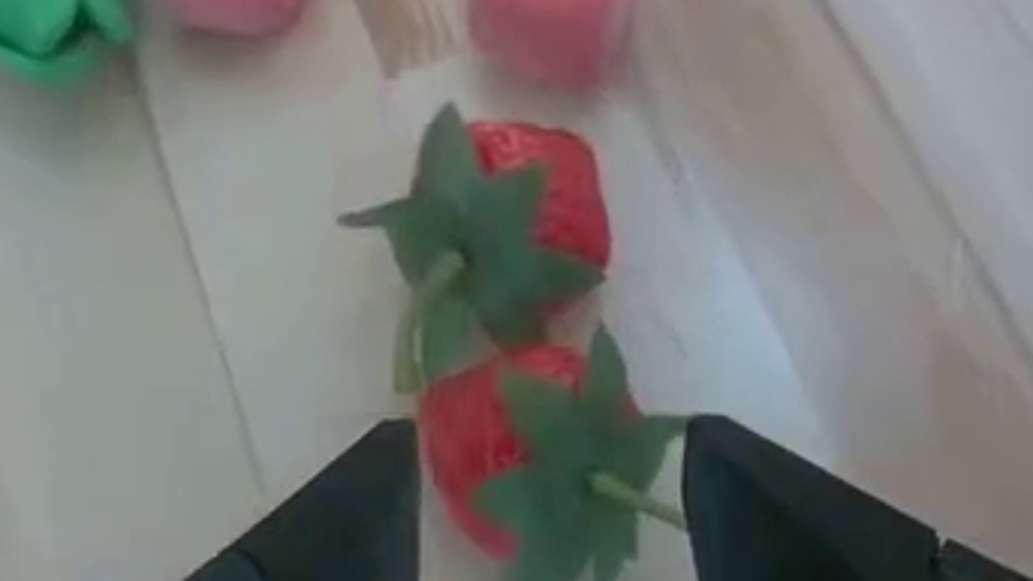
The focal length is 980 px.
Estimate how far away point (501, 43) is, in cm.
16.5
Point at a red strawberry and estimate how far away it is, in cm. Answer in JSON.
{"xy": [540, 444], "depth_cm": 13.3}
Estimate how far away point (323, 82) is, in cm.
18.3
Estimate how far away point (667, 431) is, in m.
0.147
